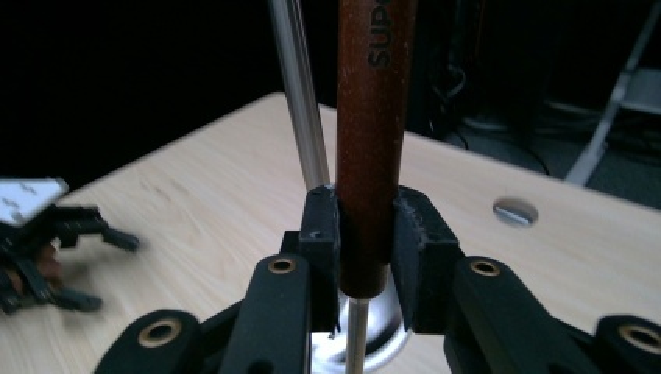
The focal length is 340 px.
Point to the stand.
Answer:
(300, 94)

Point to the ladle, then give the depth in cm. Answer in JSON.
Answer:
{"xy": [373, 117], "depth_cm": 8.2}

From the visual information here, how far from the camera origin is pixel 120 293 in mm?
386

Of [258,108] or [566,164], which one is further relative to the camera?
[566,164]

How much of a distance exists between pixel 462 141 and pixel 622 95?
0.60m

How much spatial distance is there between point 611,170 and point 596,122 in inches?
12.76

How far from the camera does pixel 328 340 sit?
0.30 meters

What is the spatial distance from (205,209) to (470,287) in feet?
1.50

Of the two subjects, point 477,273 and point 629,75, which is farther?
point 629,75

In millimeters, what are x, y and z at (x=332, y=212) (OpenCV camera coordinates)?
(1, 6, 86)

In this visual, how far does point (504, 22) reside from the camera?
4.493 ft

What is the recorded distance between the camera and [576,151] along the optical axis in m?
1.42

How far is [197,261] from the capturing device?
0.41 m

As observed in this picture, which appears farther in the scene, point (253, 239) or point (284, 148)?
point (284, 148)

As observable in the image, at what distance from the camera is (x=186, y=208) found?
1.595 feet

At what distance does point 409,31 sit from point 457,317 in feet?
0.21

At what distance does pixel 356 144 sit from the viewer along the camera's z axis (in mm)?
85

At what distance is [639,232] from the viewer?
337mm

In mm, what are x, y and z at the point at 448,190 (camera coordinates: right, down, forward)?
(150, 4, 427)
